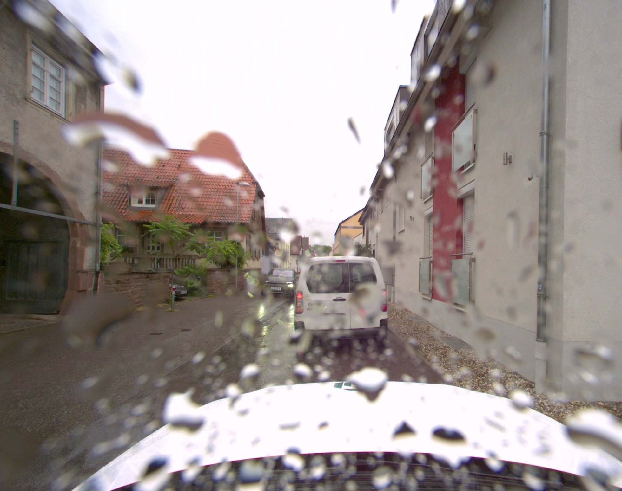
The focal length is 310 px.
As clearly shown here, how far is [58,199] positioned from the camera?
30.9 feet

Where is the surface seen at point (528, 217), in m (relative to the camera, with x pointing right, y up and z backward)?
(3.05, 0.40, -3.93)

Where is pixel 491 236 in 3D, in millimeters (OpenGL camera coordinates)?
(3136, 158, -4947)

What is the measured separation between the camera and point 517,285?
411cm

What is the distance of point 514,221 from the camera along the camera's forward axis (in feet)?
14.0

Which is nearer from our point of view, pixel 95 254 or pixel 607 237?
pixel 607 237

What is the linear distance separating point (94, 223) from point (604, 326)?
464 inches

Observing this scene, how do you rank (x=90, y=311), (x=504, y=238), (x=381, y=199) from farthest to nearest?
(x=381, y=199) → (x=90, y=311) → (x=504, y=238)

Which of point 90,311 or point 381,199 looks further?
point 381,199

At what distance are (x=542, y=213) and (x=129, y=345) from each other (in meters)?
7.28

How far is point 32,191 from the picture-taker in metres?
9.46

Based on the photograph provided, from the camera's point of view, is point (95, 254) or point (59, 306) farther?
point (95, 254)

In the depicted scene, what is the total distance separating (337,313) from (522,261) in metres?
3.09

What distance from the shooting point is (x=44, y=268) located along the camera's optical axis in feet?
30.6

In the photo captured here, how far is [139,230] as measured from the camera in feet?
60.8

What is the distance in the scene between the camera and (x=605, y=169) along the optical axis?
3277 millimetres

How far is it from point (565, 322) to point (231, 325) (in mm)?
7552

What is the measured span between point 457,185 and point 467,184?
55cm

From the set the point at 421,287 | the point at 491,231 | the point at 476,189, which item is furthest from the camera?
the point at 421,287

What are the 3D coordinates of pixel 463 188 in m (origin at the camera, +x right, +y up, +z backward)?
(3.26, 1.20, -6.18)

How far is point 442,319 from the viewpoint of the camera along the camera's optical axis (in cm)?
720

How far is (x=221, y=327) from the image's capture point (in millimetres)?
8256

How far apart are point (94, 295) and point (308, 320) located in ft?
24.0
